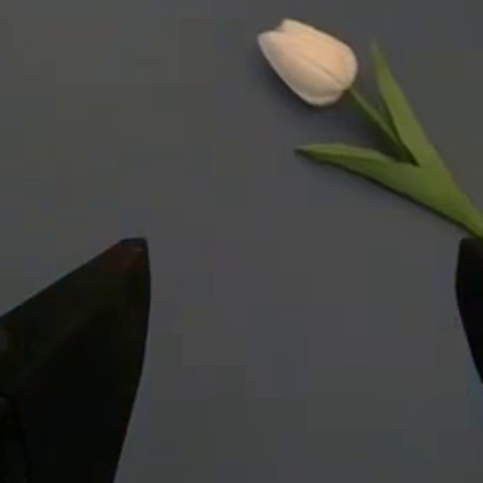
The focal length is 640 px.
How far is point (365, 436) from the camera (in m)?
0.27
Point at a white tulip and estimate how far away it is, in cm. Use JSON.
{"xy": [309, 64], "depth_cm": 30.1}
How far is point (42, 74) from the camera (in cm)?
28.5
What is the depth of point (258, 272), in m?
0.28
